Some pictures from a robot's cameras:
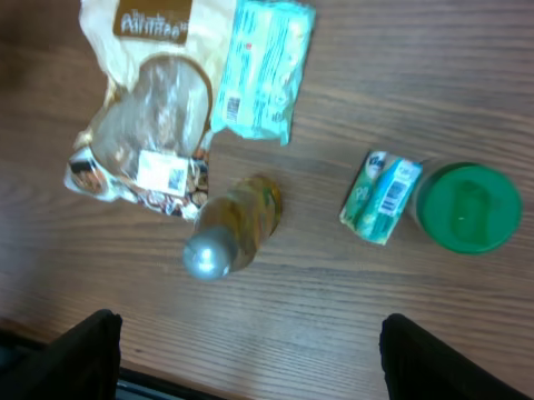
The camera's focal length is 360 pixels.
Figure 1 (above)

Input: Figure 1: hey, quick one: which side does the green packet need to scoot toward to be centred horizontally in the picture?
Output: Left
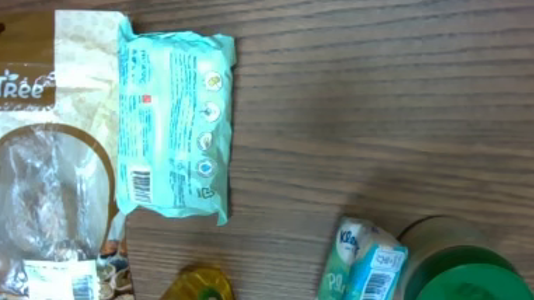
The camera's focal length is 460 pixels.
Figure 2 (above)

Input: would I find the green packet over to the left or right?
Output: Left
